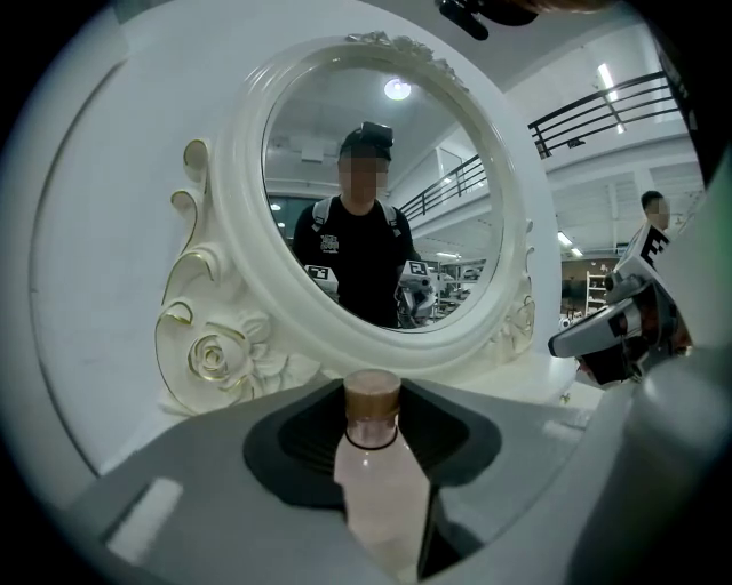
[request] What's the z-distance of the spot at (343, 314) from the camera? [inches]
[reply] 6.6in
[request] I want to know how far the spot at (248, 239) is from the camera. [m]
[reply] 0.130m
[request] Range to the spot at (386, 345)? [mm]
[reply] 181mm
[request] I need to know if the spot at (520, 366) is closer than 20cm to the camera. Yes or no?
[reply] no
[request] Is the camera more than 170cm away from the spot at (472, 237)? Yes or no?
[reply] yes
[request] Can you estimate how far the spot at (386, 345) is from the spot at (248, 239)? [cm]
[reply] 16.9cm
